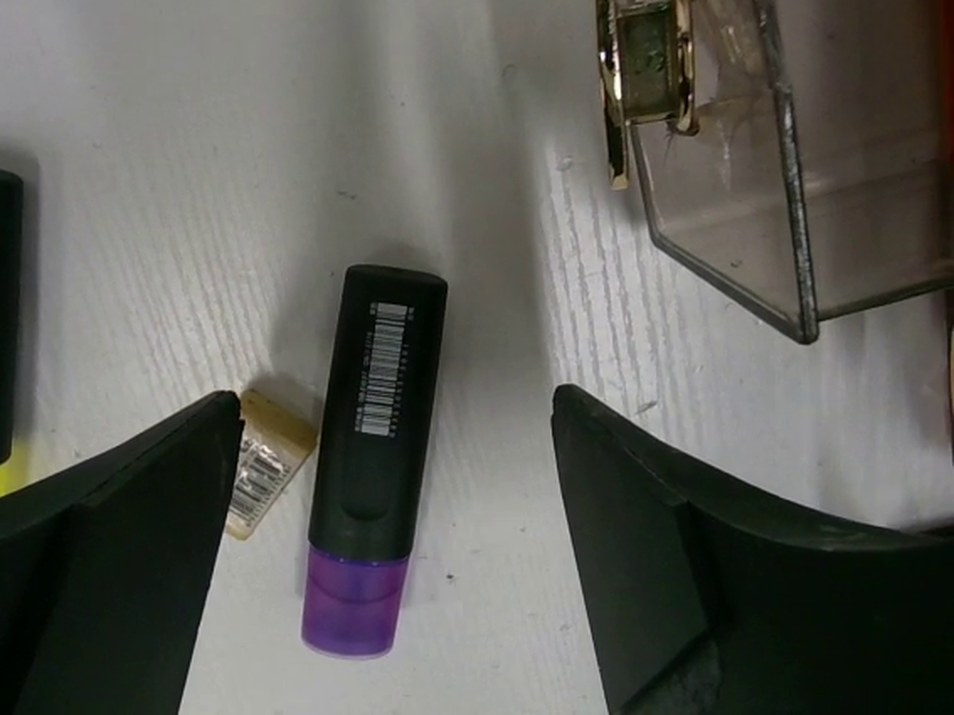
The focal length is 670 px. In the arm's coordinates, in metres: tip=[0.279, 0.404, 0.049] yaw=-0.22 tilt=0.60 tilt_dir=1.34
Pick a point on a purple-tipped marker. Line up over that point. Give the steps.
Purple-tipped marker: pixel (384, 370)
Spot straight below the gripper: (396, 390)
Error right in the picture ≈ -0.002 m
Error up in the picture ≈ 0.005 m
Picture right, in the arm's axes = (cos(yaw), sin(yaw)) = (cos(-0.22), sin(-0.22)) = (0.976, -0.218)
Picture up, in the arm's axes = (-sin(yaw), cos(yaw)) = (0.218, 0.976)
Move = error right * picture right + error up * picture up = -0.002 * (0.976, -0.218) + 0.005 * (0.218, 0.976) = (-0.001, 0.005) m
Goal = tip + move = (0.279, 0.404) + (-0.001, 0.005) = (0.278, 0.409) m
Length of the move = sqrt((-0.001)^2 + 0.005^2) = 0.005 m
Lined up to begin with (within 0.02 m)? 0.005 < 0.02, so yes
